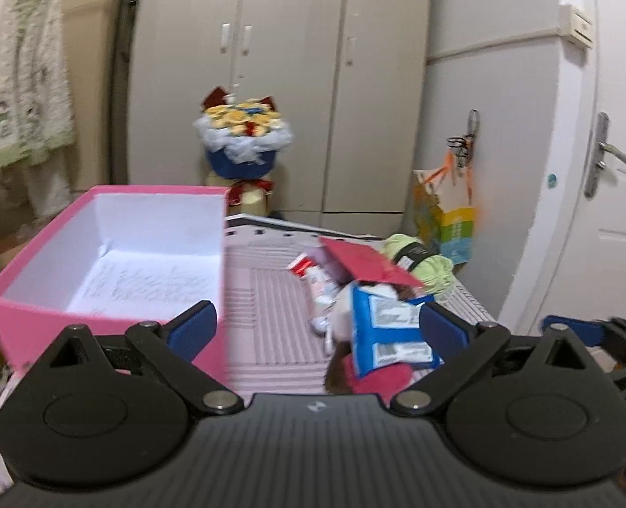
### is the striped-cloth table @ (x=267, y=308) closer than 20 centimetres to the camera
No

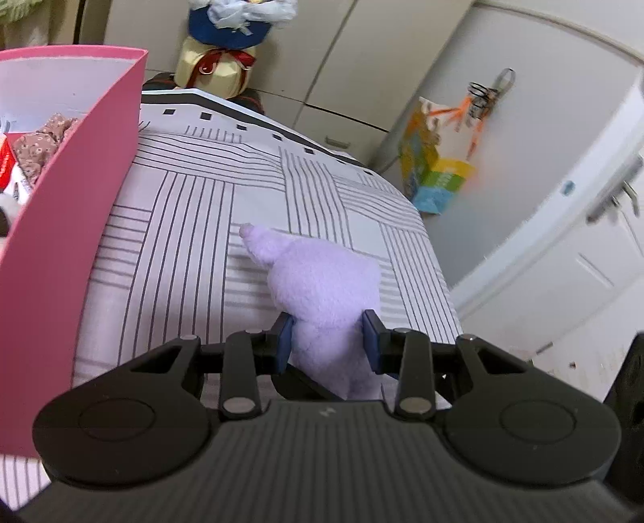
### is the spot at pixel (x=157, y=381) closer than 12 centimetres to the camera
Yes

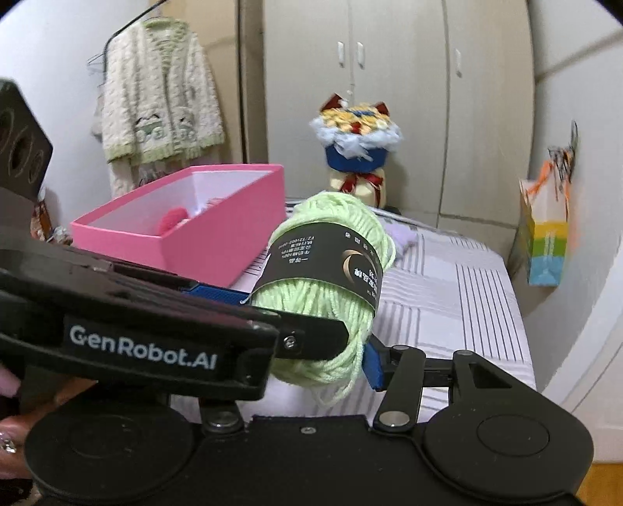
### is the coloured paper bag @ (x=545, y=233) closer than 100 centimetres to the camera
Yes

